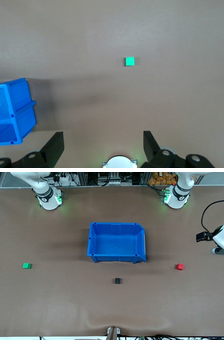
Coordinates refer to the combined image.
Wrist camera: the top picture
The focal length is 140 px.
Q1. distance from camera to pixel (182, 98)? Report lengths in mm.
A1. That's 649 millimetres.

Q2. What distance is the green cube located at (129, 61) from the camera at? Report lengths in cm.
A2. It's about 58.2 centimetres away.

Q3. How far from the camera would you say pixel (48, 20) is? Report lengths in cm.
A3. 57.7 centimetres or so.

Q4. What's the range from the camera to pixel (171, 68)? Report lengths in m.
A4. Its depth is about 0.618 metres.

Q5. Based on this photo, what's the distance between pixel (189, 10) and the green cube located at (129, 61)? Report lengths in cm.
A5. Looks like 32.9 centimetres.

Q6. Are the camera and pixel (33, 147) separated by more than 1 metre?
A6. no

